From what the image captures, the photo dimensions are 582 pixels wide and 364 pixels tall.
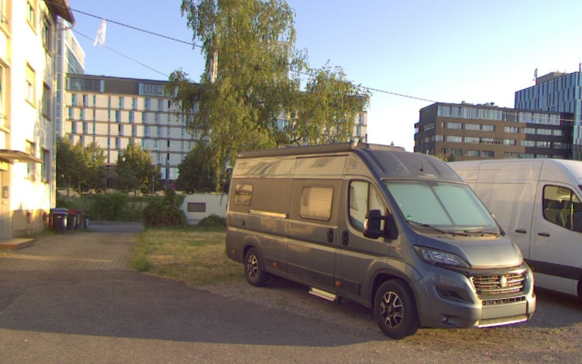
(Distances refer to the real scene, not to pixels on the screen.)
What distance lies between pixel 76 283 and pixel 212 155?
16412mm

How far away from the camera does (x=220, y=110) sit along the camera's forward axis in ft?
71.1

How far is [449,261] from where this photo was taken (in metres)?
6.16

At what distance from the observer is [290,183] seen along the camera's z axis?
8.90 meters

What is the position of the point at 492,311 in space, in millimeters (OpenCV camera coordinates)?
(2406, 1488, 6112)

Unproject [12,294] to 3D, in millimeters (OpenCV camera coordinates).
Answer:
(-3836, 1499, 7176)

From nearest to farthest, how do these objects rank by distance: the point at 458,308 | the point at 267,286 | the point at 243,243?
the point at 458,308
the point at 267,286
the point at 243,243

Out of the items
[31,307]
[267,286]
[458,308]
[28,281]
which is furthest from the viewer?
[267,286]

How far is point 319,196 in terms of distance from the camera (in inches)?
324

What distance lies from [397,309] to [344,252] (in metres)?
1.37

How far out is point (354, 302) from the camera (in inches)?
322

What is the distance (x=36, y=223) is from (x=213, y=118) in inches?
340

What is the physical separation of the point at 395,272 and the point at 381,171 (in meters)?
1.32

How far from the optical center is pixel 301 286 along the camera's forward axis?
949 cm

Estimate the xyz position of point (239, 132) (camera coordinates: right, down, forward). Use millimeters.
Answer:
(-2087, -1956, 21722)

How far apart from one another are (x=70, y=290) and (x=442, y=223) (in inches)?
217

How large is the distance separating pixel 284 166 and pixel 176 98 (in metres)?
17.1

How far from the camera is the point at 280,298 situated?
332 inches

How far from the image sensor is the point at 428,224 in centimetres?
667

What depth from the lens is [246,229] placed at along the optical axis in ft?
33.3

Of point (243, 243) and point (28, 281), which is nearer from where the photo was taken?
point (28, 281)

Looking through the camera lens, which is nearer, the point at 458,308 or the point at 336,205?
the point at 458,308
